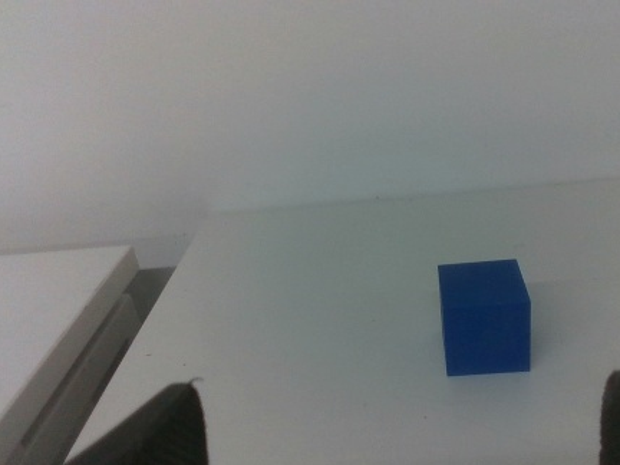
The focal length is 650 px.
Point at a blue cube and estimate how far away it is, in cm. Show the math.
Location: (484, 316)
Edge pixels: (481, 261), (490, 374)
Size in the image = √((490 - 481)² + (374 - 261)²) = 113 px
Actual size ≈ 6.9 cm
Distance = focal length × actual size / size in the image = 650 × 6.9 / 113 = 39.7 cm
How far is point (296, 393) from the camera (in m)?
0.405
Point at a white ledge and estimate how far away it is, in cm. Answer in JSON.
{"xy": [23, 316], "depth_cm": 52.1}
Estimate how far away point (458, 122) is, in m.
0.598
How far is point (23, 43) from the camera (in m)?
0.571
